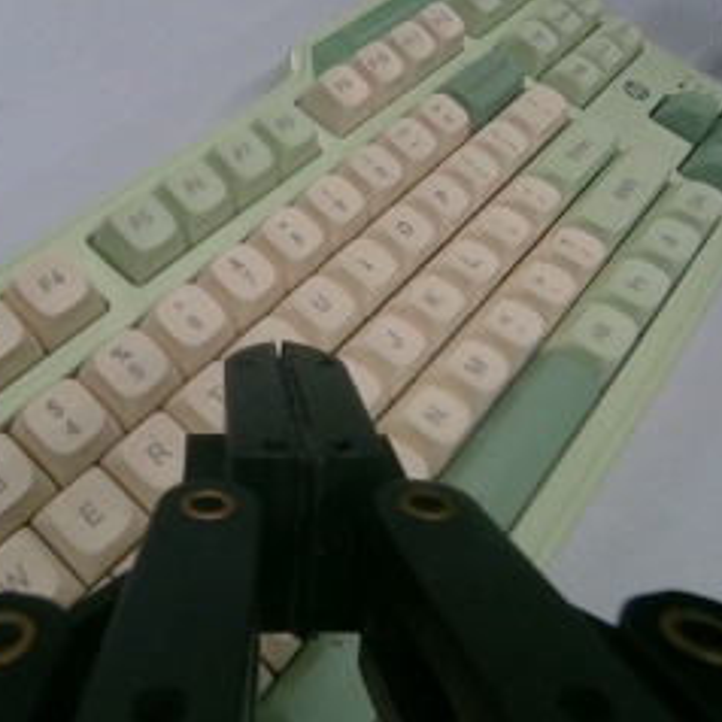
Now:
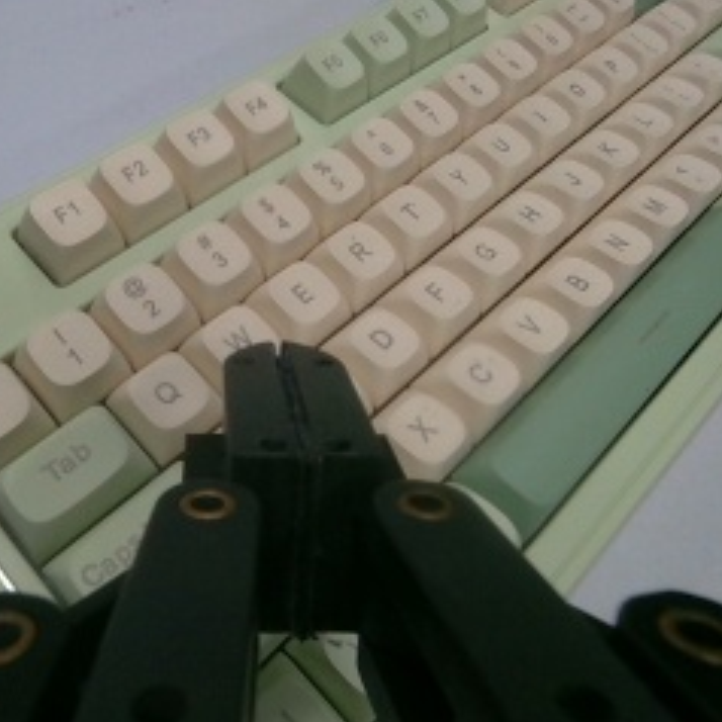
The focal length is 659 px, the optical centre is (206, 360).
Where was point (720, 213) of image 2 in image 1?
[546, 360]
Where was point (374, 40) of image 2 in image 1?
[189, 188]
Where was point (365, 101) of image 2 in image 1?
[182, 254]
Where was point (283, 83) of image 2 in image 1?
[94, 236]
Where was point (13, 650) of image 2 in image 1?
on the gripper
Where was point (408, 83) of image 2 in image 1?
[230, 227]
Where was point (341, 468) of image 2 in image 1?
on the gripper
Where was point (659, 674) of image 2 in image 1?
on the gripper
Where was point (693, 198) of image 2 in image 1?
[516, 351]
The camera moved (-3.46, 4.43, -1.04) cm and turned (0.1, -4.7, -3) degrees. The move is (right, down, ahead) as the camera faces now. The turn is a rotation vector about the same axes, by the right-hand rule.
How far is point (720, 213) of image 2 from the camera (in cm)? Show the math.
In image 1: (546, 360)
Lens distortion: small
With the camera's turn undone = (546, 360) rotated by (-0.1, 4.7, 3) degrees = (617, 381)
Disparity in y = 381 − 213 = 168 px
Pixels from centre = 381 − 360 = 21 px
Depth = (focal length × move down − pixels from centre × move ahead) ÷ disparity = (659 × 4.43 − 21 × (-1.04)) ÷ 168 = (2919.37 − (-21.84)) ÷ 168 = 2941.21 ÷ 168 = 17.5 cm
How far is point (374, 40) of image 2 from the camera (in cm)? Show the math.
In image 1: (189, 188)
Lens distortion: small
With the camera's turn undone = (189, 188) rotated by (-0.1, 4.7, 3) degrees = (252, 190)
Disparity in y = 190 − 40 = 150 px
Pixels from centre = 190 − 360 = -170 px
Depth = (focal length × move down − pixels from centre × move ahead) ÷ disparity = (659 × 4.43 − (-170) × (-1.04)) ÷ 150 = (2919.37 − 176.8) ÷ 150 = 2742.57 ÷ 150 = 18.3 cm
